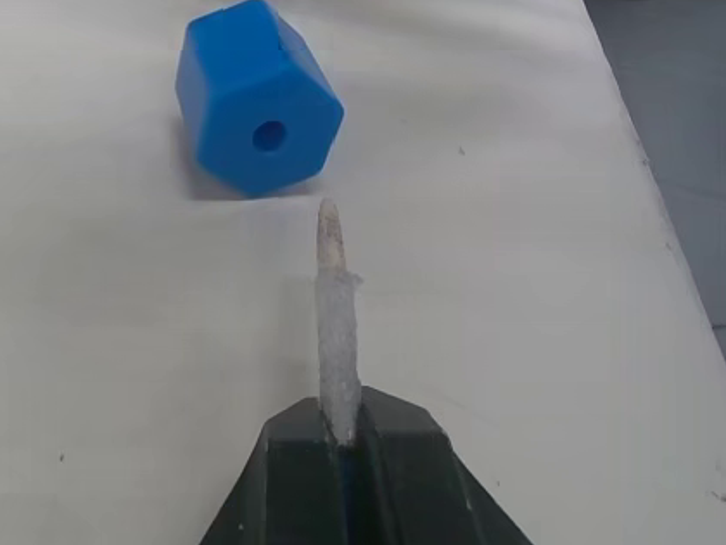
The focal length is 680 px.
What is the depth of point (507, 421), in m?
0.12
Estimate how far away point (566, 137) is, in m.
0.18
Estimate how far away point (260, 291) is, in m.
0.13
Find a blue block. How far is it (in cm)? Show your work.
Pixel: (260, 94)
Endpoints: (220, 9), (288, 186)
Apparent span = √((288 − 220)² + (186 − 9)²) = 190 px
True span ≈ 4.0 cm
Distance from the camera = focal length × true span / apparent span = 680 × 4.0 / 190 = 14.3 cm
